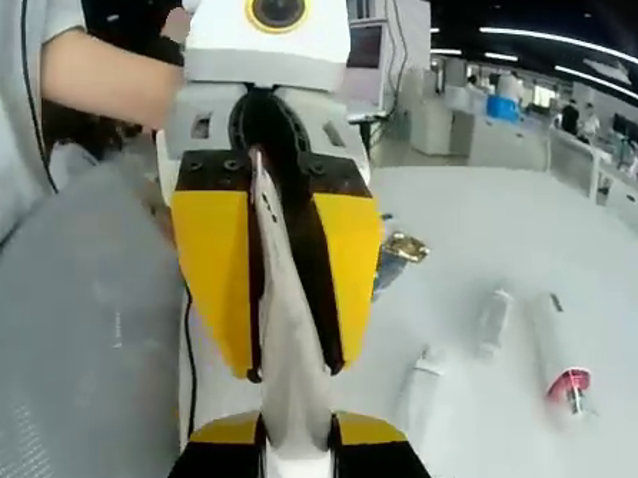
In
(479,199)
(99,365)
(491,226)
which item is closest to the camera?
(99,365)

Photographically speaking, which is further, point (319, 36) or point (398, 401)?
point (398, 401)

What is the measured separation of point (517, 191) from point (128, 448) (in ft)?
2.94

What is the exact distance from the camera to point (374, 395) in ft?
0.72

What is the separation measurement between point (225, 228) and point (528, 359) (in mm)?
311

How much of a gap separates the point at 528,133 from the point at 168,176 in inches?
110.25

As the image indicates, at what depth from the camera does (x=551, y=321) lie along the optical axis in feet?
0.78

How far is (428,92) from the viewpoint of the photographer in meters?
3.63

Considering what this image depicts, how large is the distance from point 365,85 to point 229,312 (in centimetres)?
72.9

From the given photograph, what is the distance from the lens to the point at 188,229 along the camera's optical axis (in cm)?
8.5

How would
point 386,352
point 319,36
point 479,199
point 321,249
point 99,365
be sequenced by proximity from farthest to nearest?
point 479,199 > point 386,352 > point 99,365 > point 319,36 > point 321,249

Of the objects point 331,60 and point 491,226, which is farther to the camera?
point 491,226

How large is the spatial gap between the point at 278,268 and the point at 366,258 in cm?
2.8

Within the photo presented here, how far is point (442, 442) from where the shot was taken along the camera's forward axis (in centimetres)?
17.7

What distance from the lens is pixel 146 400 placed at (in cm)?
20.1

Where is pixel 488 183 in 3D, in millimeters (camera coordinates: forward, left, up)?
(693, -438, 156)

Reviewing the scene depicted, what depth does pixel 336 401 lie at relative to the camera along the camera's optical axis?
214 millimetres

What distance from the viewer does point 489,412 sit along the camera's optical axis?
194 millimetres

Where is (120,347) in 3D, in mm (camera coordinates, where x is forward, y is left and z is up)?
(220, 180, -93)

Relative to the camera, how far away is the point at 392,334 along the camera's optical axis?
0.28 meters

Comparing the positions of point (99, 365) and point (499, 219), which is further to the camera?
point (499, 219)

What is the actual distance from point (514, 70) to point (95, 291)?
559.1 cm

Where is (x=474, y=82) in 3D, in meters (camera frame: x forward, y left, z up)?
(4.003, -2.517, 2.628)
